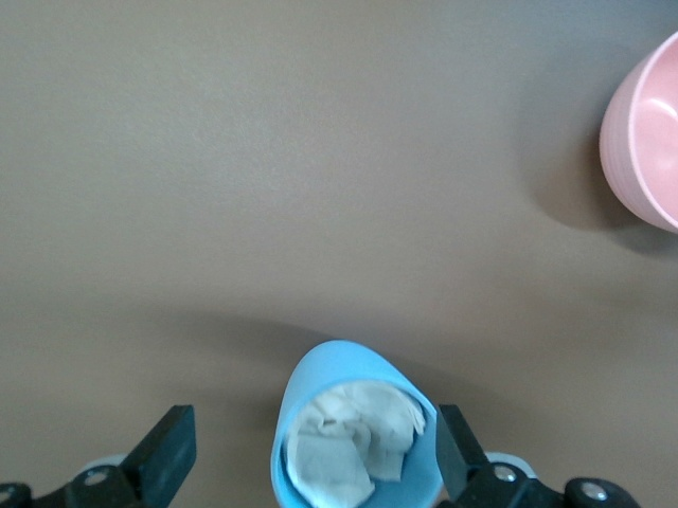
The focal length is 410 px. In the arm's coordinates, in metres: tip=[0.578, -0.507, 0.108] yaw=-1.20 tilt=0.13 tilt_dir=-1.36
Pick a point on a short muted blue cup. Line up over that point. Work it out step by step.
Short muted blue cup: at (337, 362)
Going straight down, the gripper lands at: (313, 389)
Offset right in the picture: about 0.015 m
Offset up in the picture: about 0.000 m
Picture right, in the arm's axes = (cos(yaw), sin(yaw)) = (cos(-1.20), sin(-1.20)) = (0.362, -0.932)
Picture up, in the arm's axes = (-sin(yaw), cos(yaw)) = (0.932, 0.362)
Move = offset right * picture right + offset up * picture up = 0.015 * (0.362, -0.932) + 0.000 * (0.932, 0.362) = (0.005, -0.014) m
Target = tip + move = (0.578, -0.507) + (0.005, -0.014) = (0.583, -0.521) m
Distance to move = sqrt(0.005^2 + (-0.014)^2) = 0.015 m
Lined up already (within 0.02 m)? 0.015 < 0.02, so yes
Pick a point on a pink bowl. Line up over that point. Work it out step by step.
Pink bowl: at (646, 189)
Going straight down, the gripper lands at: (313, 389)
Offset right in the picture: about 0.199 m
Offset up in the picture: about 0.091 m
Picture right, in the arm's axes = (cos(yaw), sin(yaw)) = (cos(-1.20), sin(-1.20)) = (0.362, -0.932)
Picture up, in the arm's axes = (-sin(yaw), cos(yaw)) = (0.932, 0.362)
Move = offset right * picture right + offset up * picture up = 0.199 * (0.362, -0.932) + 0.091 * (0.932, 0.362) = (0.157, -0.153) m
Target = tip + move = (0.578, -0.507) + (0.157, -0.153) = (0.735, -0.660) m
Distance to move = sqrt(0.157^2 + (-0.153)^2) = 0.219 m
Lined up already (within 0.02 m)? 0.219 >= 0.02, so no
